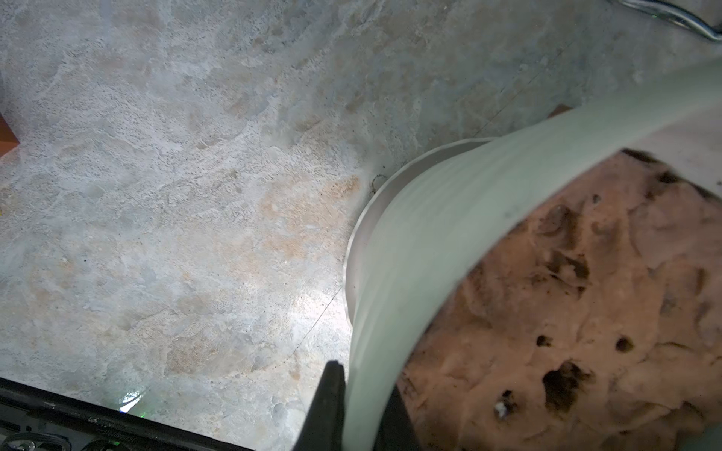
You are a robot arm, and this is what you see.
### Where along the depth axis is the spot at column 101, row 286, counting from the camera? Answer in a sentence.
From the lens, the spot at column 101, row 286 is about 0.240 m away.

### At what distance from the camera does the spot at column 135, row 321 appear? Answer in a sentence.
The distance from the camera to the spot at column 135, row 321 is 0.245 m.

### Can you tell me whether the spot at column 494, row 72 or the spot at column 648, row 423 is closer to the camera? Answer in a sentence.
Of the two, the spot at column 494, row 72 and the spot at column 648, row 423, the one nearest the camera is the spot at column 648, row 423.

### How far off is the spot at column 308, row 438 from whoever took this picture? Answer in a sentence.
Along the camera's viewing axis, the spot at column 308, row 438 is 0.061 m out.

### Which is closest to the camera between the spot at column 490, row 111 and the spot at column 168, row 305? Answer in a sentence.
Looking at the spot at column 490, row 111 and the spot at column 168, row 305, what sits nearer the lens is the spot at column 490, row 111.

